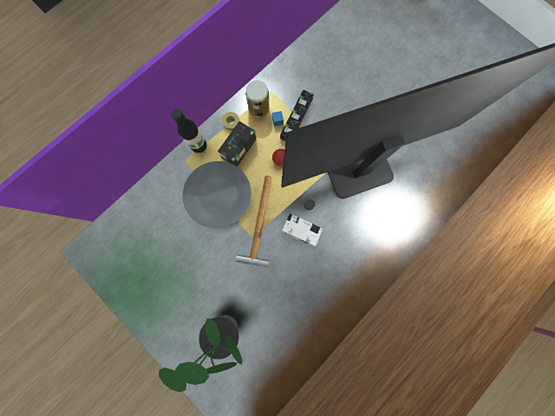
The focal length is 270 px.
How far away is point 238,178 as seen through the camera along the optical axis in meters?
0.958

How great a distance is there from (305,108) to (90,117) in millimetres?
727

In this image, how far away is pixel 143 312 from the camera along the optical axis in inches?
35.20

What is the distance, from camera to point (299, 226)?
2.853 feet

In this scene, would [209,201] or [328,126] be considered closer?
[328,126]

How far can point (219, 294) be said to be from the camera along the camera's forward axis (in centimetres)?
90.6

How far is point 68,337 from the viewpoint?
1566mm

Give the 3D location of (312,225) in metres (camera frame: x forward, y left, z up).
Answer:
(0.870, -0.113, -0.057)

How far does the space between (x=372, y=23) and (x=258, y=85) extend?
0.578 metres

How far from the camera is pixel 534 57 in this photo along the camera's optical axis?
0.506m

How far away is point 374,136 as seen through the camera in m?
0.636

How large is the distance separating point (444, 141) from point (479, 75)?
1.852 ft

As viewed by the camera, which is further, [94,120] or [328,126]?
[94,120]

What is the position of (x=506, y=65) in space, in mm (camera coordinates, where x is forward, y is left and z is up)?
(495, -419, 261)

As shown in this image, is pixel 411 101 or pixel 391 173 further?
pixel 391 173

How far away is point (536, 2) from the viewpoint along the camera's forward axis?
985 millimetres

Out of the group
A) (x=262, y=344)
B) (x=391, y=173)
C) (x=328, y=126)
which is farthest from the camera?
(x=391, y=173)

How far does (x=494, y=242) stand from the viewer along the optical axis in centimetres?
65.3

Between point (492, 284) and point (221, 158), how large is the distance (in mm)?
839

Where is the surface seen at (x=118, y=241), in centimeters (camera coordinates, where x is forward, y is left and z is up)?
(93.1, 54.7, -11.5)

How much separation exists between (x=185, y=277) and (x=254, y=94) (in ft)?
2.157

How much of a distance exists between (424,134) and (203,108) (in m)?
1.003

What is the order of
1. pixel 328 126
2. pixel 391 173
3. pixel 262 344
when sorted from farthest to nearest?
pixel 391 173 > pixel 262 344 > pixel 328 126
